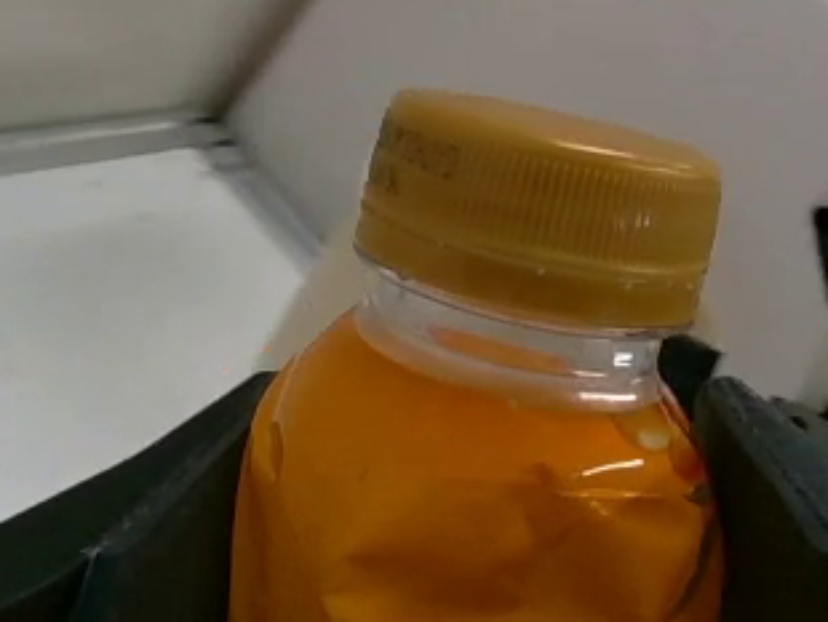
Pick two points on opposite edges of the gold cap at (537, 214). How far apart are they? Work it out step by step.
Actual size ≈ 3.7 cm
Endpoints: (370, 176), (709, 254)
Size in pixels = √((709 - 370)² + (254 - 176)²) = 348 px
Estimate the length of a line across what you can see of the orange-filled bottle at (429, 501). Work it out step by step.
Actual size ≈ 4.9 cm
Endpoints: (240, 497), (710, 507)
Size in pixels = √((710 - 240)² + (507 - 497)²) = 470 px
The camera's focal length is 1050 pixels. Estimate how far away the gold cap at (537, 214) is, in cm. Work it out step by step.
Distance = focal length × actual size / size in pixels = 1050 × 3.7 / 348 = 11.2 cm
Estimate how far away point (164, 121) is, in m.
0.893
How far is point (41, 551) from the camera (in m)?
0.085
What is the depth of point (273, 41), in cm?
93.1
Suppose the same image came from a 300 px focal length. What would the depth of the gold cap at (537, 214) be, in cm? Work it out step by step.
Distance = focal length × actual size / size in pixels = 300 × 3.7 / 348 = 3.2 cm
